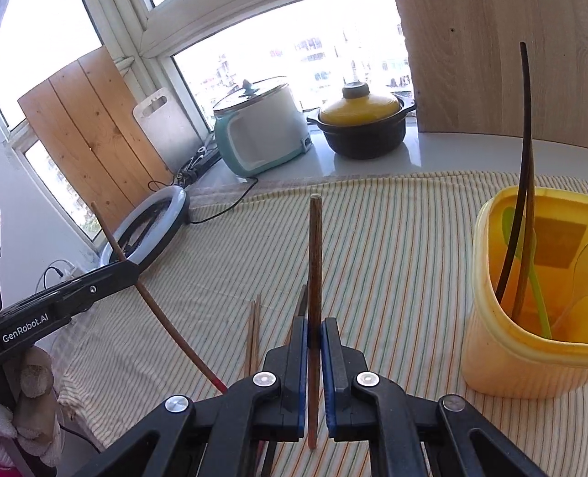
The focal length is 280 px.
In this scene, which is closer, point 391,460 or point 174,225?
point 391,460

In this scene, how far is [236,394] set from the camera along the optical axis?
71 mm

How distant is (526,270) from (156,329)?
16.62 inches

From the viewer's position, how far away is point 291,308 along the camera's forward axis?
307 millimetres

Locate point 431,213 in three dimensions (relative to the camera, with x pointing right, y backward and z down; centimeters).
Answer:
(17.6, -33.1, -3.3)

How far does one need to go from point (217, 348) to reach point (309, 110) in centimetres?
58.4

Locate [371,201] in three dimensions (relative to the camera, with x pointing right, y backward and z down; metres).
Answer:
(0.108, -0.383, -0.053)

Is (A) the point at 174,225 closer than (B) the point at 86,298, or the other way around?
(B) the point at 86,298

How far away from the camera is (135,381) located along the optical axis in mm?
298

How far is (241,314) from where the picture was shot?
1.060 ft

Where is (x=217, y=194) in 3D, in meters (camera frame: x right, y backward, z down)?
(-0.153, -0.549, -0.090)

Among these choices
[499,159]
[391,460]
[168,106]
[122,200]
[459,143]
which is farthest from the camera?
[168,106]

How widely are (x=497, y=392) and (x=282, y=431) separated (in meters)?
0.203

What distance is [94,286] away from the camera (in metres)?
0.147

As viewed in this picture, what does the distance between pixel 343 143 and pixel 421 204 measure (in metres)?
0.182

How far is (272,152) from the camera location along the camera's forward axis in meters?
0.521

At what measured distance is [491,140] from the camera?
0.405 m

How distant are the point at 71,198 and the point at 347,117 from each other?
61.1 cm

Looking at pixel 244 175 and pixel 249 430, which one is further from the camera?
pixel 244 175

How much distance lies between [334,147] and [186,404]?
482 millimetres

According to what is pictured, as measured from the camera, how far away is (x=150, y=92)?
2.122 ft

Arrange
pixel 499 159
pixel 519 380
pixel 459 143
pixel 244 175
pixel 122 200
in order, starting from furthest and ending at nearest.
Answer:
pixel 122 200, pixel 244 175, pixel 459 143, pixel 499 159, pixel 519 380

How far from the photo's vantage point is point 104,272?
0.517 ft
